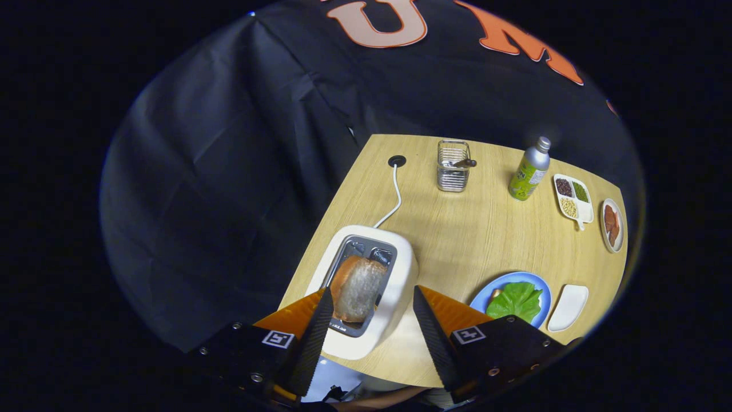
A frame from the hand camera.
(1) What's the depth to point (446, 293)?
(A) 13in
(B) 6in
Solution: A
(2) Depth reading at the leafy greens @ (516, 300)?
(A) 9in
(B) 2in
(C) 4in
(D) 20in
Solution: A
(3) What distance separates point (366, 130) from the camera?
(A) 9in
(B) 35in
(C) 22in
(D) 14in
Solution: B
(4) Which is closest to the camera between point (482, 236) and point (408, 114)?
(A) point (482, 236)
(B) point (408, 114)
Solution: A
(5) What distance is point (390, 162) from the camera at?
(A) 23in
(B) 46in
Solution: A
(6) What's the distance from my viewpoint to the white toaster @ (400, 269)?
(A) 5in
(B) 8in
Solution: B
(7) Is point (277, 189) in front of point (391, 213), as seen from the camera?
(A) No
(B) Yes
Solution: A
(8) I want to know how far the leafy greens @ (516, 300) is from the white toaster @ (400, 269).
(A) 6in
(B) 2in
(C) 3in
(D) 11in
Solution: D
